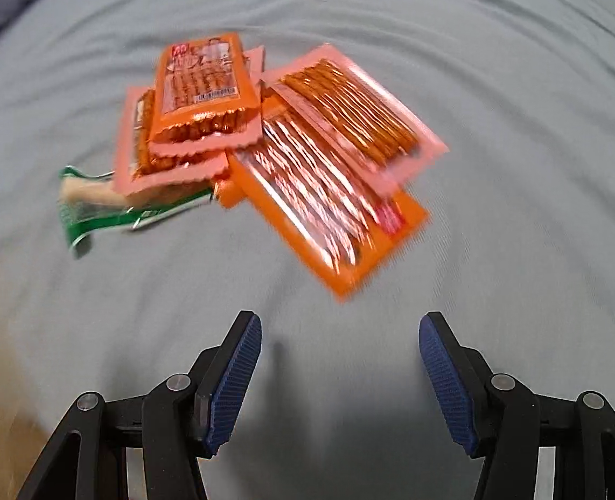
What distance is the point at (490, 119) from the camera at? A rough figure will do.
Maybe 23 cm.
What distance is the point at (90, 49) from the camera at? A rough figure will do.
Maybe 30 cm.
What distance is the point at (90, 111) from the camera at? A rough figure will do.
Maybe 25 cm.
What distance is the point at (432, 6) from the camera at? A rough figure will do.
Maybe 30 cm.
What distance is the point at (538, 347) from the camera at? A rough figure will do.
Maybe 17 cm.
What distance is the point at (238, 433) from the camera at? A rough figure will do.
Maybe 16 cm.
